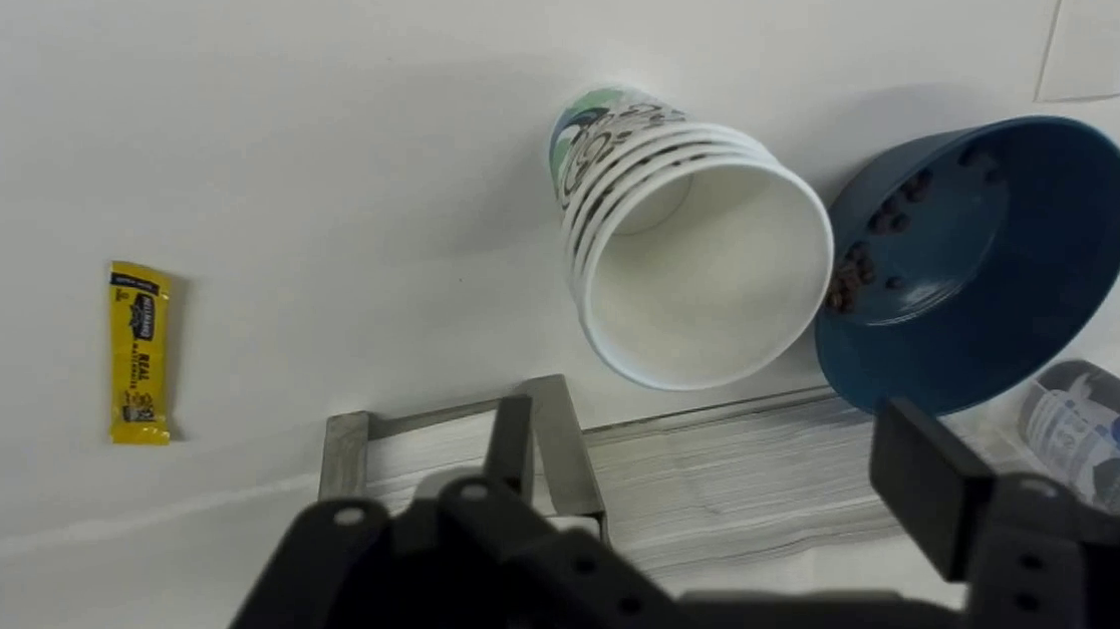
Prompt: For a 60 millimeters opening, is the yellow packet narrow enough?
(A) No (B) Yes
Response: B

